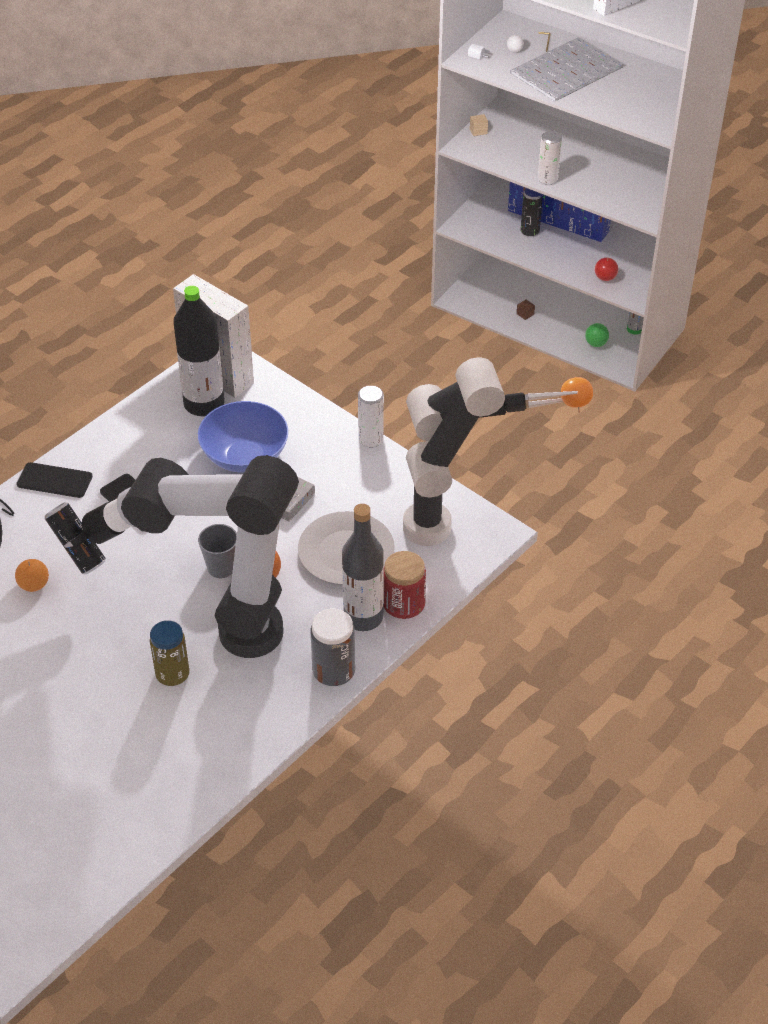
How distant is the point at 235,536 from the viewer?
3.138m

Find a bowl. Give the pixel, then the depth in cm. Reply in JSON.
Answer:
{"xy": [242, 434], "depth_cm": 342.4}

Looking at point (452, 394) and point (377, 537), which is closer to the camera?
point (452, 394)

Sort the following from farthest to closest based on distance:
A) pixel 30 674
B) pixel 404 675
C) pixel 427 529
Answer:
pixel 404 675, pixel 427 529, pixel 30 674

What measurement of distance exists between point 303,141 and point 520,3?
119.0 cm

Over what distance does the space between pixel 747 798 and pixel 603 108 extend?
1.691 m

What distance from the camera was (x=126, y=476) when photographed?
334.2 centimetres

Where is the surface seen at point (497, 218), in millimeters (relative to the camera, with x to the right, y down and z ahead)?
(317, -821, 4558)

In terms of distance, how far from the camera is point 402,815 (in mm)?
3580

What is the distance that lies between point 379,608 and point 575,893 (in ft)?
2.784

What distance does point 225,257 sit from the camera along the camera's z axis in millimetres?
4870

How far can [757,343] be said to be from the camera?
4.618 meters

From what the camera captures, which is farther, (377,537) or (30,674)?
(377,537)

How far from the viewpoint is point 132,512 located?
288.8 centimetres

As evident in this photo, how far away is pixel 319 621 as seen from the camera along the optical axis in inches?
115.08

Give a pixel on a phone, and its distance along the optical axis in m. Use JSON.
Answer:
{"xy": [54, 480], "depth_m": 3.334}

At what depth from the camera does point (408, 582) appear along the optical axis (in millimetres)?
3024

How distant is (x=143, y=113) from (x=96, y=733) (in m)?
2.993

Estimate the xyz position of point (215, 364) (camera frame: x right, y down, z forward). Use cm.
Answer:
(-35.0, -30.7, 338.7)
